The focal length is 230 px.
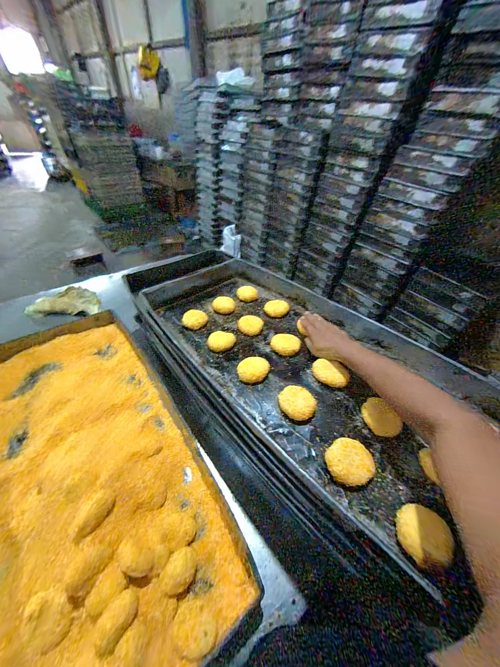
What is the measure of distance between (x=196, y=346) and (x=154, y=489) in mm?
304

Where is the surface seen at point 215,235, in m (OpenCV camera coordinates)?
(-0.383, -1.081, 2.544)

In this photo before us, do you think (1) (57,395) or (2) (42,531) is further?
(1) (57,395)

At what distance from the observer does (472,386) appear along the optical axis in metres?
0.441

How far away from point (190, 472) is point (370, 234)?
1.489 metres

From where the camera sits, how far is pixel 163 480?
0.479 m

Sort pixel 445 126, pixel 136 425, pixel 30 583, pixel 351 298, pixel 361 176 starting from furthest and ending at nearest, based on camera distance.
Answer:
pixel 351 298 > pixel 361 176 > pixel 445 126 > pixel 136 425 > pixel 30 583

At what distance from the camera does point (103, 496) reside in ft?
1.346

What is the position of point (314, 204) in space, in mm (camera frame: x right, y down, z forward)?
(441, -881, 1583)

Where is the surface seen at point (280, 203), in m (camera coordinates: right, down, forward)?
(0.234, -1.013, 1.793)

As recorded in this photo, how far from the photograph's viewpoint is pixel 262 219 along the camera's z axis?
196.9 cm

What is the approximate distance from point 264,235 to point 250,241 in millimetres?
153

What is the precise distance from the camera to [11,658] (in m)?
0.319

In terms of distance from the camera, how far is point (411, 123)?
43.41 inches

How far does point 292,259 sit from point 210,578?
1.863 metres

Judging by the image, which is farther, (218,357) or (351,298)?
(351,298)

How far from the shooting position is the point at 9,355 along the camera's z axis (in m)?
0.655

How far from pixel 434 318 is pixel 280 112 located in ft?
5.436

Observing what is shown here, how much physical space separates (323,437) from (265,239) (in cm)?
190.1

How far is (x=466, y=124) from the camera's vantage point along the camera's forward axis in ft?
3.232

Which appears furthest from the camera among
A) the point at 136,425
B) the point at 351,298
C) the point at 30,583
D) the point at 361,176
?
the point at 351,298

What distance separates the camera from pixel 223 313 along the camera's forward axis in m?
0.663

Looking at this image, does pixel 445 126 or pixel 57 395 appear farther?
pixel 445 126
